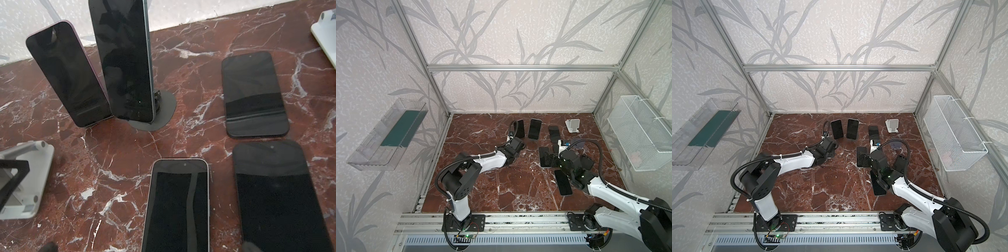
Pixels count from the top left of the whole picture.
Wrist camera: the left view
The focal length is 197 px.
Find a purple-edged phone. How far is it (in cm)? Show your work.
Position in the image: (68, 74)
Edge pixels: (50, 85), (91, 66)
Apparent size = √((91 - 50)² + (85 - 66)²) = 45 px
Physical size ≈ 7.0 cm
Depth = focal length · physical size / apparent size = 197 · 7.0 / 45 = 30.6 cm
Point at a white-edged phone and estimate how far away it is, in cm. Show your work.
Position in the image: (176, 229)
Edge pixels: (143, 235), (209, 235)
Apparent size = 209 - 143 = 66 px
Physical size ≈ 7.1 cm
Depth = focal length · physical size / apparent size = 197 · 7.1 / 66 = 21.2 cm
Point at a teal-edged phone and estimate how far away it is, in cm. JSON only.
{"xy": [122, 53], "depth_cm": 23.7}
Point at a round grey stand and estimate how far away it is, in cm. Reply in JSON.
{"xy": [162, 108], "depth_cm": 32.4}
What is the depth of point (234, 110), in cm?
27.4
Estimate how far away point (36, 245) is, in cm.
26.3
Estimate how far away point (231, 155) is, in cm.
24.9
